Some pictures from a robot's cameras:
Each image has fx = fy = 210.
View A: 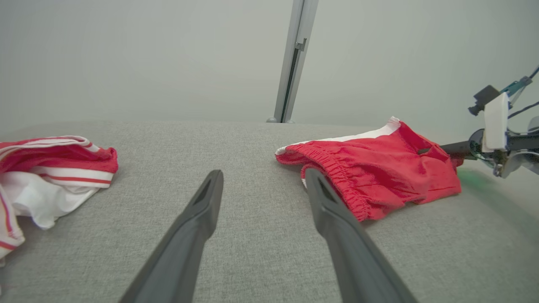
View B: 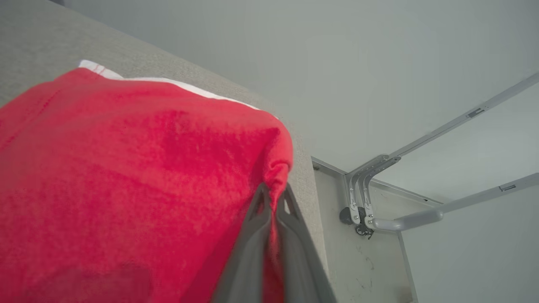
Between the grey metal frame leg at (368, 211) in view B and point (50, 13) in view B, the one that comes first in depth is point (50, 13) in view B.
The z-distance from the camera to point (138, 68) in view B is 19.7 cm.
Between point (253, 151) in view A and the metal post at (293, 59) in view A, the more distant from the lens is the metal post at (293, 59) in view A.
